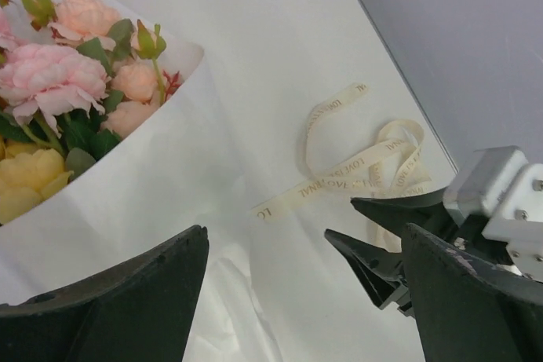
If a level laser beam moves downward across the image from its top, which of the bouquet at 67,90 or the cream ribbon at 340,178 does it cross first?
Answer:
the bouquet
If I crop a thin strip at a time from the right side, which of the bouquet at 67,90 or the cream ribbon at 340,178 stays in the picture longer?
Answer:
the bouquet
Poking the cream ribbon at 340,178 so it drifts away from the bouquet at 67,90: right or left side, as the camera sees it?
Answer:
left
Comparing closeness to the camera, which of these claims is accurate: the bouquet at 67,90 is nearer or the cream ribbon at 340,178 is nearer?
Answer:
the bouquet is nearer
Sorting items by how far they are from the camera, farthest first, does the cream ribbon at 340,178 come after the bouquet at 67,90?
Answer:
no
